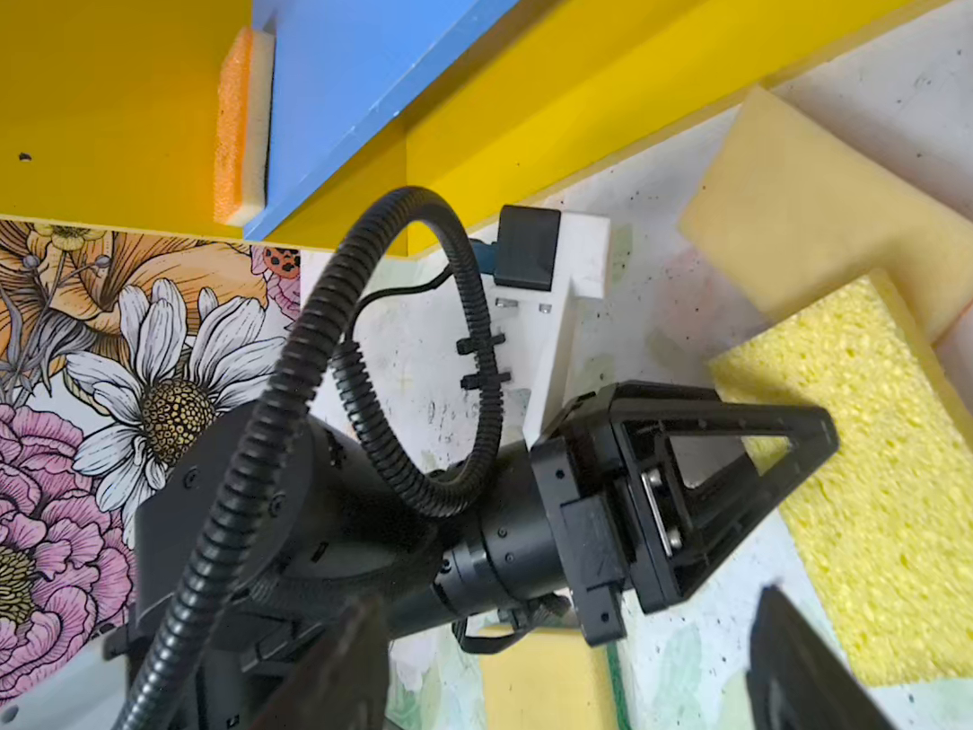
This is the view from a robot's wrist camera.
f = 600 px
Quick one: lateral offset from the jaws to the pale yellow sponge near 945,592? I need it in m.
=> right by 0.124 m
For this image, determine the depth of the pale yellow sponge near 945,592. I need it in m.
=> 0.193 m
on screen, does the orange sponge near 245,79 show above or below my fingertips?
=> above
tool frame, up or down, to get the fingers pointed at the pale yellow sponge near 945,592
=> down
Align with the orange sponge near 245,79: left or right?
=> left
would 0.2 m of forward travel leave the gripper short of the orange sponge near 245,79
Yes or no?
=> yes
